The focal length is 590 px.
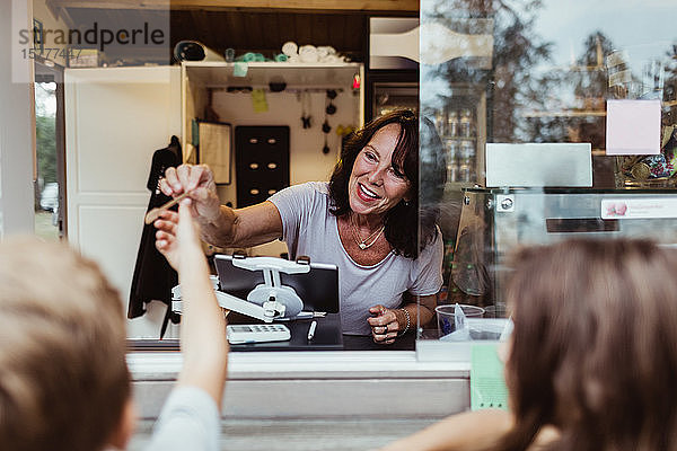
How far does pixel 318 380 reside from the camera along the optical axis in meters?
1.17

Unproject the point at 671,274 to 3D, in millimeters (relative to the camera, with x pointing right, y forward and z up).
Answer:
(361, 639, -53)

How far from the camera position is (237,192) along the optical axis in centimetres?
418

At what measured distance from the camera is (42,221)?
9.59ft

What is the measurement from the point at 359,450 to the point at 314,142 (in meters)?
3.39

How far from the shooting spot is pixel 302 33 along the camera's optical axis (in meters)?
3.83

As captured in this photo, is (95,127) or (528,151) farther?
(95,127)

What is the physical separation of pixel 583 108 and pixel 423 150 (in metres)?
0.38

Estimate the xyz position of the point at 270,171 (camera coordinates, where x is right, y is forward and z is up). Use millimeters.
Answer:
(-490, 4238, 385)

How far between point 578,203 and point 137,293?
258 cm

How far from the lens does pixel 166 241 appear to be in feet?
3.17

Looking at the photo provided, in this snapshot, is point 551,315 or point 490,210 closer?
point 551,315

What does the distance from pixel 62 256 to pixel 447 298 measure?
3.13 ft

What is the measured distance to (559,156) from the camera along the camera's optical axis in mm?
1307

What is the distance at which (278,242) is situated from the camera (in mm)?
4195

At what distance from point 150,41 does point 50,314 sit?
142 inches

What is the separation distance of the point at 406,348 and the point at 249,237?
25.0 inches

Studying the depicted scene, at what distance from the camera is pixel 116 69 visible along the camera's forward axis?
3418 mm

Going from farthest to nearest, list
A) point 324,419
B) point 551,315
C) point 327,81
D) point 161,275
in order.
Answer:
point 327,81
point 161,275
point 324,419
point 551,315

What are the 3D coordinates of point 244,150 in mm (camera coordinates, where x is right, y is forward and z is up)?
(-673, 4215, 536)

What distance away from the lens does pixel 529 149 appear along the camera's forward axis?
1.31 meters

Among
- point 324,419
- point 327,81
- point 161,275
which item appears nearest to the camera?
point 324,419
